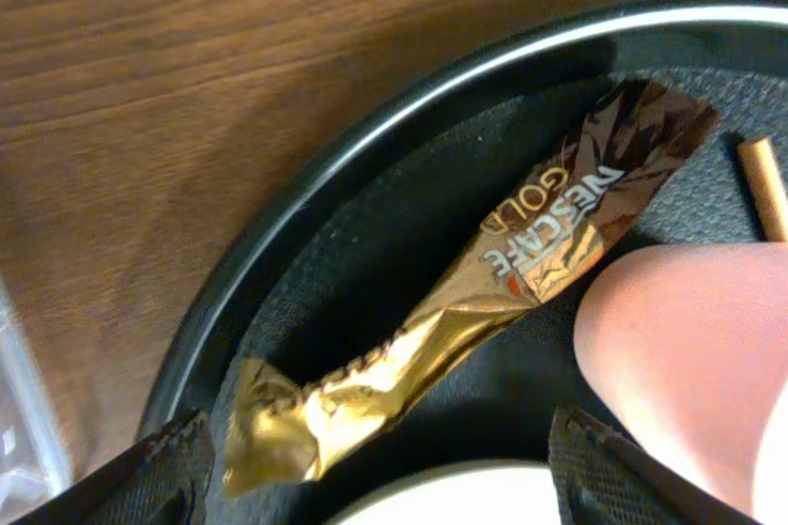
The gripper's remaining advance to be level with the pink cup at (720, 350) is 0.009 m.
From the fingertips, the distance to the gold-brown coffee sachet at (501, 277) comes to 0.065 m.
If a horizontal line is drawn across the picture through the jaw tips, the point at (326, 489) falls below it.
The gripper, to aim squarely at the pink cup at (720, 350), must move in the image up.
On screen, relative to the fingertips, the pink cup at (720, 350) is higher.
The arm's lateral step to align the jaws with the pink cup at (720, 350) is 0.070 m to the right.
